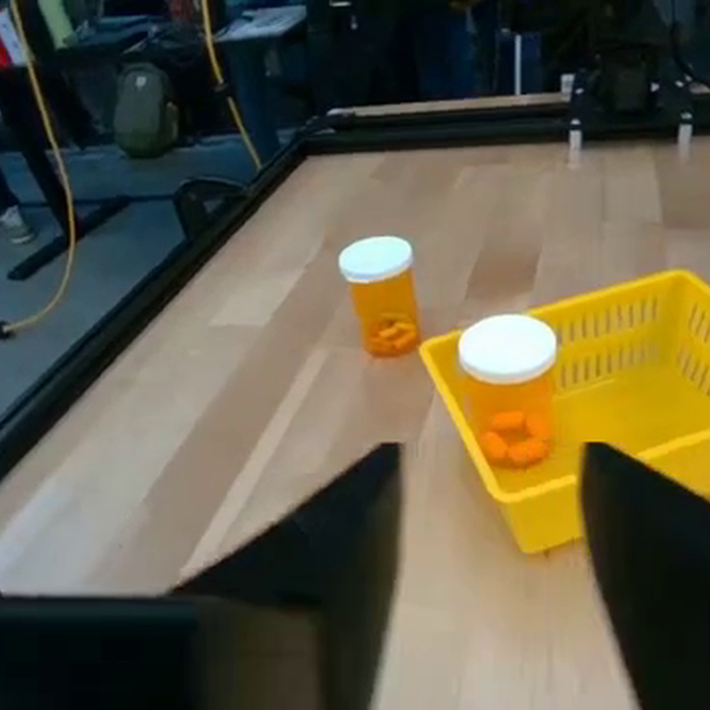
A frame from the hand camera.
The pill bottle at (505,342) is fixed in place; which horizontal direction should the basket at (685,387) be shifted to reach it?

left

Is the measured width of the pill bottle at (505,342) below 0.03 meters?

no

